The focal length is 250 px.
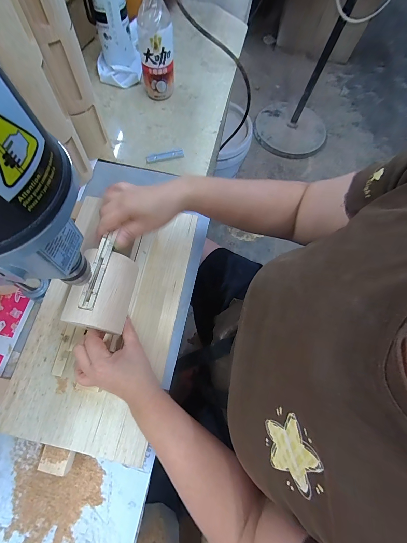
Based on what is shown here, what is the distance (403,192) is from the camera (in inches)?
8.28

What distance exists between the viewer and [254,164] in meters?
1.434

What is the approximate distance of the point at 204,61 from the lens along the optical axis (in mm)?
637

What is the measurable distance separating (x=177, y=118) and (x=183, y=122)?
0.054 feet

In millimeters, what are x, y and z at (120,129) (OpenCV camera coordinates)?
(-189, -310, 547)

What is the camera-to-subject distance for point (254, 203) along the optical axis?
0.343 m

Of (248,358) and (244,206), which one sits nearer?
(248,358)

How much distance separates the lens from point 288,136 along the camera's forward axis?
4.919 ft

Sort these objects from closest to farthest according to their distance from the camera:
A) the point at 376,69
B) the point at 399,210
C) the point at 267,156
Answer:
the point at 399,210 < the point at 267,156 < the point at 376,69

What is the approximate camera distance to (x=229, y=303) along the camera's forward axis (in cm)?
48.7

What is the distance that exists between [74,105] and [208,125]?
27.9 cm

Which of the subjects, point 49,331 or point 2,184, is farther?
point 49,331

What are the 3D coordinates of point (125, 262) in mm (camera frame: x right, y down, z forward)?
(-112, -11, 334)

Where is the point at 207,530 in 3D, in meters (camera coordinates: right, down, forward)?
(0.002, 0.257, 0.232)

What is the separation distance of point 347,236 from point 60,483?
455mm

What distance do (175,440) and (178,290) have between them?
203 mm

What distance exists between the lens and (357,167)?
5.309 ft

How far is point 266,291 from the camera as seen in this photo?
25.9cm

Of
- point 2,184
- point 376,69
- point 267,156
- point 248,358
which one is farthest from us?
point 376,69

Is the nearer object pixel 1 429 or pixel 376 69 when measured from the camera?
pixel 1 429

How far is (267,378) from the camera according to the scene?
210mm

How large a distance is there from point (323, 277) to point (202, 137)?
465 millimetres

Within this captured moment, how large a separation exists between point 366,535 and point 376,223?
0.644 feet
